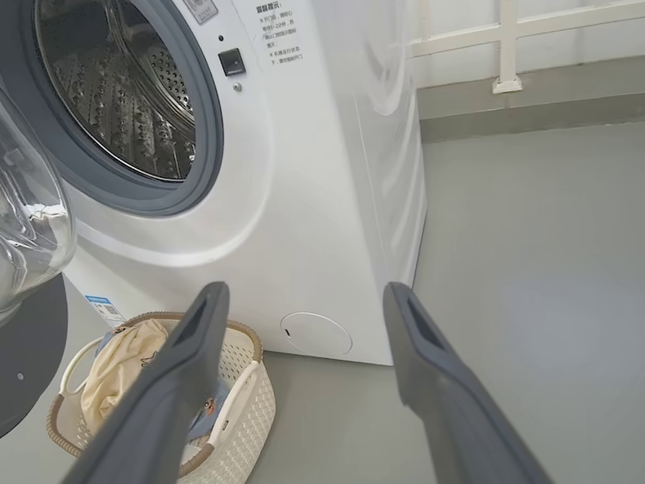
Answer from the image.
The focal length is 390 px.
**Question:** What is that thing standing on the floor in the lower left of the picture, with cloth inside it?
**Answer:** It is a laundry basket.

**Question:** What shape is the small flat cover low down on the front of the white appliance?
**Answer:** The small cover is round.

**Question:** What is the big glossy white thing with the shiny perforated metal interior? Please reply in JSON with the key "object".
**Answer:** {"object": "washing machine"}

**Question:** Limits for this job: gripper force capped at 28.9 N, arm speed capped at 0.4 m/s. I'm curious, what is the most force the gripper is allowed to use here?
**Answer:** The gripper force is capped at 28.9 N.

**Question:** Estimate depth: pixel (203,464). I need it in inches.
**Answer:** 15.0

